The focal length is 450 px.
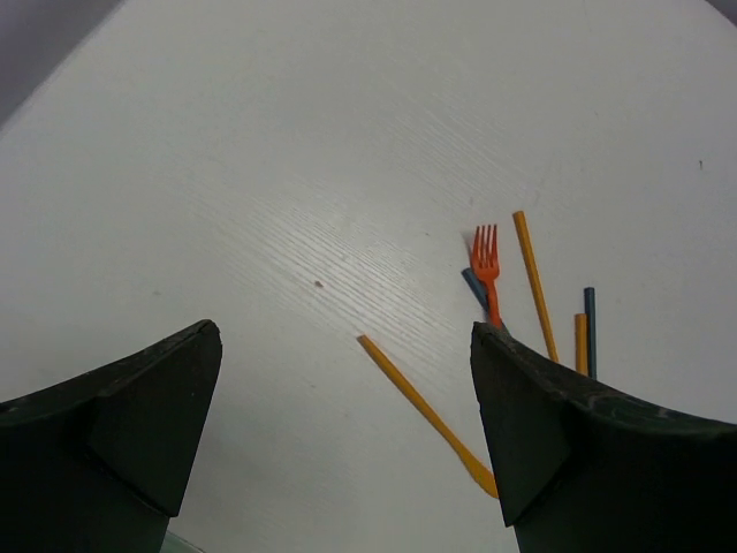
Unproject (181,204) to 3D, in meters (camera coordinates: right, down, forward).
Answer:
(-0.137, -0.059, 0.347)

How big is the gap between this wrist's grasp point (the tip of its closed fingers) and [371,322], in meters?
0.218

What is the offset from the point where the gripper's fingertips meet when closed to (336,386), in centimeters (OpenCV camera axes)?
(-1.3, 6.6, 20.5)

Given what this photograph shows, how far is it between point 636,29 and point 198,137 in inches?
17.72

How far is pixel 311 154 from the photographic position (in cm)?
37.3

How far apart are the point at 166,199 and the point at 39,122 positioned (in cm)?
10.7

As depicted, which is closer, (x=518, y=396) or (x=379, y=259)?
(x=518, y=396)

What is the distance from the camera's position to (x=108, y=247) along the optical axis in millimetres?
332

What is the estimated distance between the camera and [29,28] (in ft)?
1.104

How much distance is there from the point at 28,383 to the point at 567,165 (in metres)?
0.476

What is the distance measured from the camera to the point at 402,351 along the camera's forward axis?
0.368 metres

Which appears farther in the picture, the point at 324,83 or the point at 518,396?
the point at 324,83

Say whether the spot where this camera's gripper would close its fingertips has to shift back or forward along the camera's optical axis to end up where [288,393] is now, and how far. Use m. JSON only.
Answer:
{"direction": "forward", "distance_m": 0.196}

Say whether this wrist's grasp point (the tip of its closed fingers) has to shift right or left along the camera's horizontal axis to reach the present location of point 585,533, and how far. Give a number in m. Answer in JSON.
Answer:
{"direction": "right", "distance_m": 0.044}

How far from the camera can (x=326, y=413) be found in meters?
0.350

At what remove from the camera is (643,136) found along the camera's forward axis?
1.465 feet

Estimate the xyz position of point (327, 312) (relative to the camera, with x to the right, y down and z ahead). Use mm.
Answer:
(-25, 25, 360)

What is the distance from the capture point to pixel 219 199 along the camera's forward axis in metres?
0.353

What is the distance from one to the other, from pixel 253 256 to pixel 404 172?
0.146 metres

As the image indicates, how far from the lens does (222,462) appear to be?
330mm

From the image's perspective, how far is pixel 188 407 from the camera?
0.402 feet

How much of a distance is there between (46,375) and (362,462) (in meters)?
0.237

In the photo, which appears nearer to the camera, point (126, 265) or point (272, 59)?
point (126, 265)

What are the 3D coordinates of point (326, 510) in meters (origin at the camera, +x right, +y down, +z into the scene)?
(-0.025, 0.175, 0.341)

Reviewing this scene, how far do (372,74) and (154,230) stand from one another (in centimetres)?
22.5

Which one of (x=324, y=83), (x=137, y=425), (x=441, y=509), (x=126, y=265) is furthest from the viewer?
(x=324, y=83)

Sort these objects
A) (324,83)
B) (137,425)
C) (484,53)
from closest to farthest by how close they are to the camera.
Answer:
1. (137,425)
2. (324,83)
3. (484,53)
